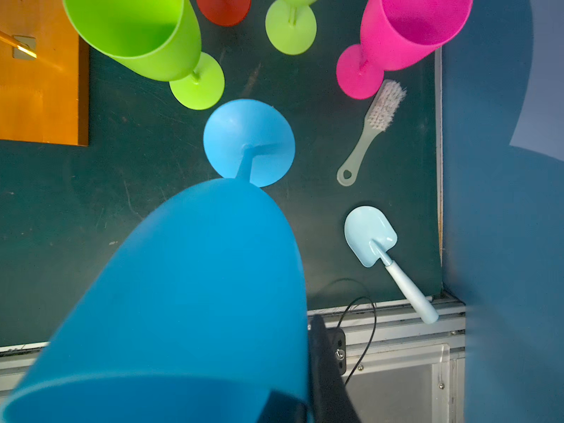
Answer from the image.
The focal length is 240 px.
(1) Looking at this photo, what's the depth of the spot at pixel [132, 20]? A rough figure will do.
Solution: 23 centimeters from the camera.
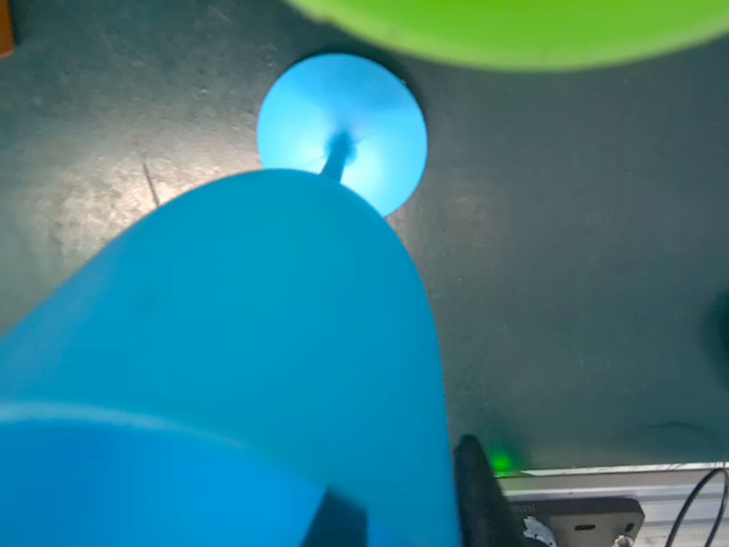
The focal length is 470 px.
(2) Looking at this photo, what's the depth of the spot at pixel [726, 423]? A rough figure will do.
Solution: 32 centimeters from the camera.
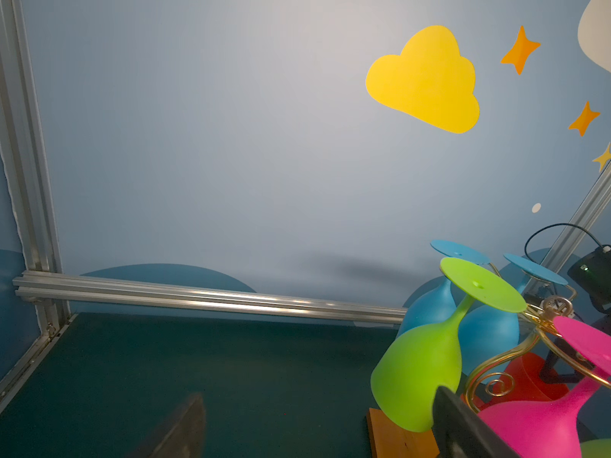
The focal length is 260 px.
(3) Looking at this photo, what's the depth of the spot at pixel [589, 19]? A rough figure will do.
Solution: 45 centimeters from the camera.
